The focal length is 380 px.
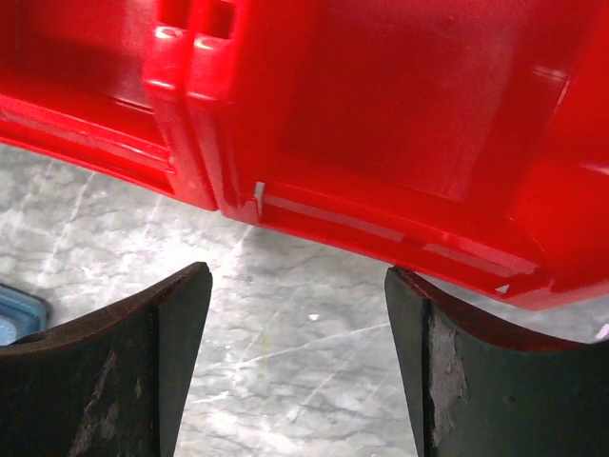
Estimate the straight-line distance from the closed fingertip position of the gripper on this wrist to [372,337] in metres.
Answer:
0.057

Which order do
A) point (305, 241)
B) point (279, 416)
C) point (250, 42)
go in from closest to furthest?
point (250, 42) → point (305, 241) → point (279, 416)

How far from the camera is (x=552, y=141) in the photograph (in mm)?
134

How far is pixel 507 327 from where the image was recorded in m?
0.081

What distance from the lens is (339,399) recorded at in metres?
0.190

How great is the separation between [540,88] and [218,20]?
0.388ft

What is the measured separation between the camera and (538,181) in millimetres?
135

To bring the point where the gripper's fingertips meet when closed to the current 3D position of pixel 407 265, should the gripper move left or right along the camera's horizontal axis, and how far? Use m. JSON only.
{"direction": "right", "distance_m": 0.036}

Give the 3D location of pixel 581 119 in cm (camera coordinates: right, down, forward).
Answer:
(9.1, -3.6, 12.5)

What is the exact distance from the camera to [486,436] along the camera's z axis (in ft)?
0.232

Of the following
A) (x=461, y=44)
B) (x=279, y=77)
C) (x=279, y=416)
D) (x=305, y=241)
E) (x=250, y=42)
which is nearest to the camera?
(x=250, y=42)

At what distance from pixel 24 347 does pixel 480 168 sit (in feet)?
0.486

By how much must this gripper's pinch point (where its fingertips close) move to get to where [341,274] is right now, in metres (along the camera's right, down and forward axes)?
(0.017, 0.006, 0.022)

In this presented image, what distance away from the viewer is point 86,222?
7.09 inches

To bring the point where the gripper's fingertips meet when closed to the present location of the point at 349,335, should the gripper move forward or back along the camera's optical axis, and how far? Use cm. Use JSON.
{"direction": "forward", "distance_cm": 3.0}

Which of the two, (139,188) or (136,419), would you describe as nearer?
(136,419)

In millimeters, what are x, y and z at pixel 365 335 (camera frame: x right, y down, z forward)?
(26, 52, 179)

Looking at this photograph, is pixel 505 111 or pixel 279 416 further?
pixel 279 416

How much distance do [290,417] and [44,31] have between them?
0.213 meters

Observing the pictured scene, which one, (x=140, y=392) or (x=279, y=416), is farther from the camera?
(x=279, y=416)

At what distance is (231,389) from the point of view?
19.6cm

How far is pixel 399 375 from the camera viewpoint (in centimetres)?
18.2

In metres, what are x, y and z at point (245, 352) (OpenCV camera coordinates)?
(-0.034, 0.064, 0.189)

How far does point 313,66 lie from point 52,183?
135mm

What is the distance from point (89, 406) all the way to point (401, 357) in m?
0.093

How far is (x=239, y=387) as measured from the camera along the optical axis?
195 millimetres

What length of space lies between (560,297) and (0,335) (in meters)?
0.240
